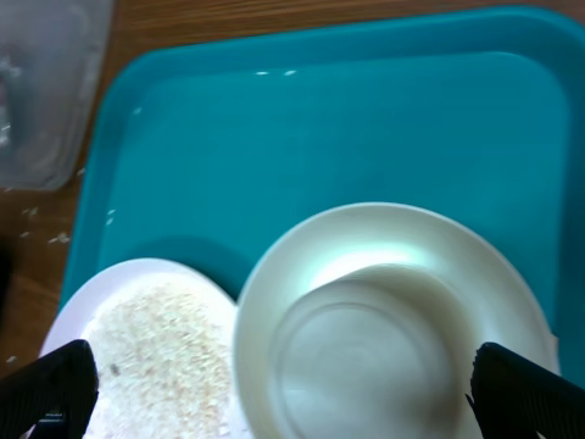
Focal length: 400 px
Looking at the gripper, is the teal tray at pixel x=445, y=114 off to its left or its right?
Right.
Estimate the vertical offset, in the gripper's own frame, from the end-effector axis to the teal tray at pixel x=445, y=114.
Up 3.7 cm.
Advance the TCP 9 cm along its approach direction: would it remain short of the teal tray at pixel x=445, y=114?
Yep.
